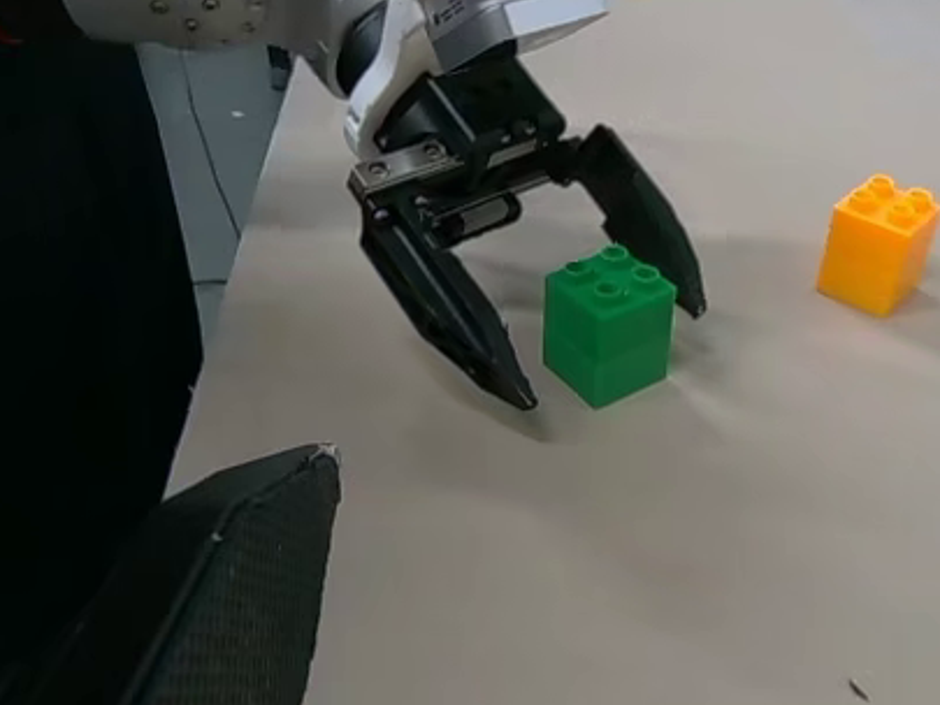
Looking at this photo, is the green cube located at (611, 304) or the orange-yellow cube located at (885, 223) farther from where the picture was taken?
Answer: orange-yellow cube
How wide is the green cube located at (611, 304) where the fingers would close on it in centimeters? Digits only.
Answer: 4.0
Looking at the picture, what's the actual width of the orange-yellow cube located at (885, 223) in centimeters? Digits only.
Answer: 3.8
